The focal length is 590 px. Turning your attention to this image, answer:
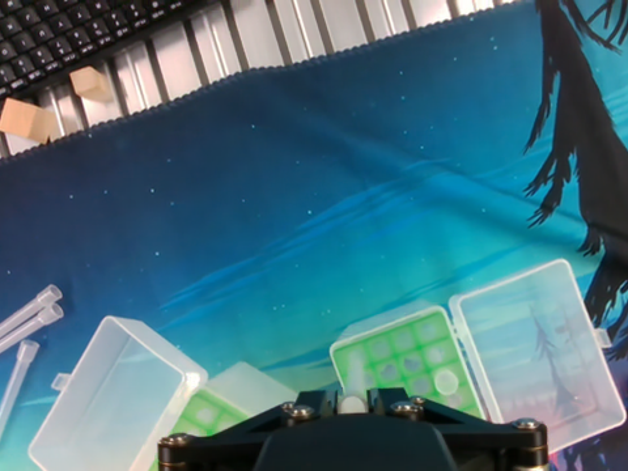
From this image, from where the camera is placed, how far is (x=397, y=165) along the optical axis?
21.42 inches

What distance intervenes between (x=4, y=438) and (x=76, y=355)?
0.10 metres

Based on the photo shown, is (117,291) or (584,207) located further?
(117,291)

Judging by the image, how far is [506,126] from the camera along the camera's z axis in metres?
0.54

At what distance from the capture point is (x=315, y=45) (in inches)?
21.97

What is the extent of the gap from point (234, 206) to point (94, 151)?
142 millimetres

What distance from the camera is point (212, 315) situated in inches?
22.06

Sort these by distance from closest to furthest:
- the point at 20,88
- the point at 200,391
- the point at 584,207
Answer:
1. the point at 200,391
2. the point at 584,207
3. the point at 20,88

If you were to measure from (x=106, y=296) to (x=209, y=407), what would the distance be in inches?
7.90

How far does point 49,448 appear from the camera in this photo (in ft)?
1.62

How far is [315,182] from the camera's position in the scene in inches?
21.76

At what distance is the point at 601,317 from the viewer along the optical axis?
20.54 inches

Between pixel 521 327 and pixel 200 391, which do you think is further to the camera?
pixel 521 327

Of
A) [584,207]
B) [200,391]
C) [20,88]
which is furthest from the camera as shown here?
[20,88]

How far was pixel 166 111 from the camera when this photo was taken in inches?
22.46

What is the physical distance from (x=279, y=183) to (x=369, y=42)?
156 mm

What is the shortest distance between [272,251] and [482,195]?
0.658 feet

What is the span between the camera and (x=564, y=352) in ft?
1.72

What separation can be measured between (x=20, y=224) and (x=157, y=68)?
19.6cm

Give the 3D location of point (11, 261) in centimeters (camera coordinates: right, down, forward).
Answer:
(-28.4, 2.4, 58.2)

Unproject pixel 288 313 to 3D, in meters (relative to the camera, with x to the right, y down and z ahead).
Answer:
(-0.024, 0.073, 0.553)

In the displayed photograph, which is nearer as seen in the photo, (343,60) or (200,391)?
(200,391)

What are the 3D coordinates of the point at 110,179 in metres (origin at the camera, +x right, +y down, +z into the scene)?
(-0.190, -0.052, 0.574)
